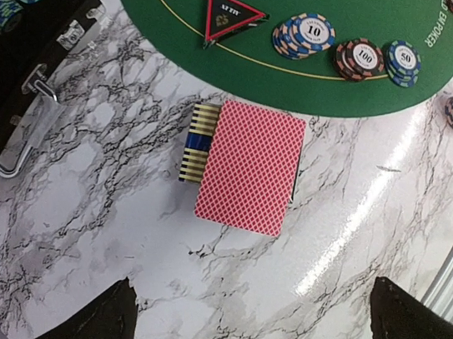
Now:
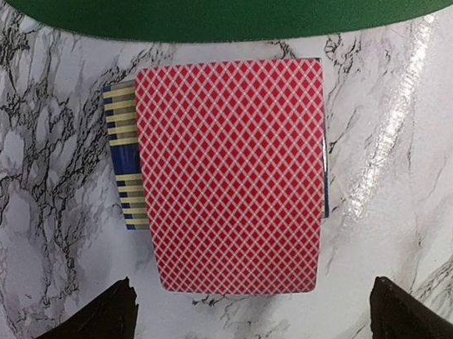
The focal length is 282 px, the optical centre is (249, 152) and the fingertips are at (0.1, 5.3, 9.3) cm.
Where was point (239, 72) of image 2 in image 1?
[271, 115]
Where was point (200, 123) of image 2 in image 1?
[244, 134]
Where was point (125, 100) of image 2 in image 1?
[207, 112]
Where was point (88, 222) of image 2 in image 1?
[140, 177]
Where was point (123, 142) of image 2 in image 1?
[197, 131]
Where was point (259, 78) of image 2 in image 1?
[278, 120]
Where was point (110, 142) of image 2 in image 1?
[190, 130]
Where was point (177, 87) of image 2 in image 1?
[242, 113]
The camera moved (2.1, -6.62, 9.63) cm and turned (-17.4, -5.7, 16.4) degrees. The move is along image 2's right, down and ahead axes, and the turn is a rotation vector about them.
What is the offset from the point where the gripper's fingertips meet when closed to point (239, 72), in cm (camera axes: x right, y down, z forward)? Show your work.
In image 1: (271, 115)
Lens distortion: small
Corrected for the turn = (271, 115) rotated by (17.4, 5.7, -16.4) degrees = (277, 12)
Disparity in y = 12 - 72 = -60 px
Pixels from centre = 12 - 152 = -140 px
Depth = (focal length * move down - pixels from centre * move ahead) / disparity = (282 * (-6.62) - (-140) * 9.63) / (-60) = (-1866.84 - (-1348.2)) / (-60) = -518.64 / (-60) = 8.6 cm
Right of the camera = (x - centre x) * depth / focal length = (239 - 249) * 8.6 / 282 = -0.3 cm
Down from the camera = (y - centre y) * depth / focal length = (72 - 152) * 8.6 / 282 = -2.4 cm
Offset = (right, down, depth) - fingertips = (-0.3, -2.4, 8.6) - (0.1, 5.3, 9.3) = (-0.4, -7.7, -0.7) cm
Between the fingers? no
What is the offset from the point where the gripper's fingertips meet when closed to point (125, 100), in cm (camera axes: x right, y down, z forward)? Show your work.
In image 1: (207, 112)
Lens distortion: too large to triangulate
Estimated depth ~ 10.6 cm
Right of the camera ~ -5.1 cm
Down from the camera ~ -2.1 cm
Offset = (right, down, depth) - fingertips = (-5.1, -2.1, 10.6) - (0.1, 5.3, 9.3) = (-5.2, -7.4, 1.3) cm
Between the fingers? no
